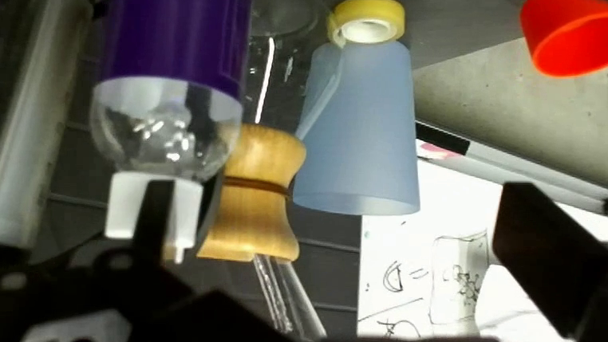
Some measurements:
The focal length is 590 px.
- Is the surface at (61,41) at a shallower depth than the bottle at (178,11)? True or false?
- False
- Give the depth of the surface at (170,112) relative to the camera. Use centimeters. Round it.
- In this image, the depth of the surface at (170,112) is roughly 16 cm.
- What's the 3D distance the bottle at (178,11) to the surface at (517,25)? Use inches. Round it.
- The direct distance between the bottle at (178,11) and the surface at (517,25) works out to 11 in.
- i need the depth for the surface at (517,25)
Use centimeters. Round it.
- The camera sees the surface at (517,25) at a depth of 39 cm.
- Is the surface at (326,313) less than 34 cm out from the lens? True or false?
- False
